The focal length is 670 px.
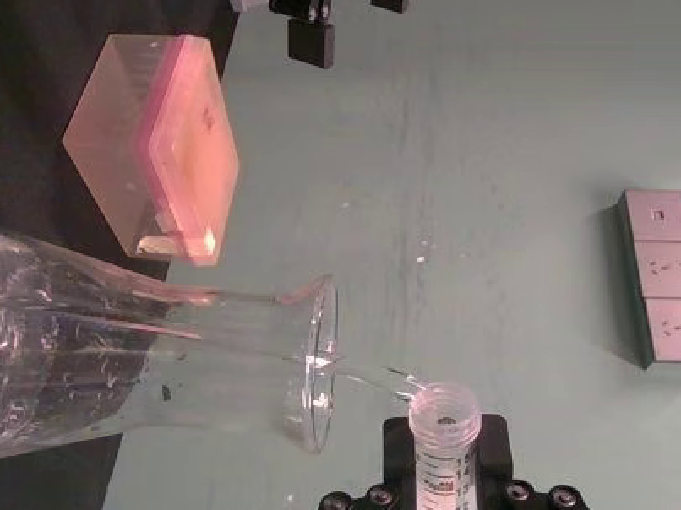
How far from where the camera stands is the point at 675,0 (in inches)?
43.20

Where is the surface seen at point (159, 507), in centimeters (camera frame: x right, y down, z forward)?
(-19.2, 27.0, 76.1)

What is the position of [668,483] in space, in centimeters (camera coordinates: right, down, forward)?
(36.9, 25.9, 73.1)

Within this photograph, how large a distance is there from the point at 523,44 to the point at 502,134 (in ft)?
0.643

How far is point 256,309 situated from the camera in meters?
0.159

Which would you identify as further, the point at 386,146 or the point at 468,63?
the point at 468,63

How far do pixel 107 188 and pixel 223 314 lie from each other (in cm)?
22.9

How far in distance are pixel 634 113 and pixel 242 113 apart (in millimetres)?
604

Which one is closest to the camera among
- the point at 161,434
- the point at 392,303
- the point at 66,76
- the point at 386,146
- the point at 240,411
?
the point at 240,411

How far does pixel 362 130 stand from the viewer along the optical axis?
38.72 inches

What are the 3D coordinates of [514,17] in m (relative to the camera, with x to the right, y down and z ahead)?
(0.296, -0.406, 1.085)

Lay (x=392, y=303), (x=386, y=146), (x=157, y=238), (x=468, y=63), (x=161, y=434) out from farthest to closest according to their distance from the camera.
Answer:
(x=468, y=63), (x=386, y=146), (x=392, y=303), (x=161, y=434), (x=157, y=238)

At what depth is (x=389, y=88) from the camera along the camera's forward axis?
1.019 m

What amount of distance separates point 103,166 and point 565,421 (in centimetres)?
62.0

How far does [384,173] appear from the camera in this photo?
94.6 cm

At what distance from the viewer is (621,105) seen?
0.990m

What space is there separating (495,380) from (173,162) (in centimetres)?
56.6

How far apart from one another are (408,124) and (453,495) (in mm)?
873

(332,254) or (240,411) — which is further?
(332,254)

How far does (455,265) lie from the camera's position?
34.42 inches

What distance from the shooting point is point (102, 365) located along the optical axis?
0.161m

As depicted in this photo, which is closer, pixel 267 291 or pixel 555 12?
pixel 267 291

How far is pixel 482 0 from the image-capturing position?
110.4cm
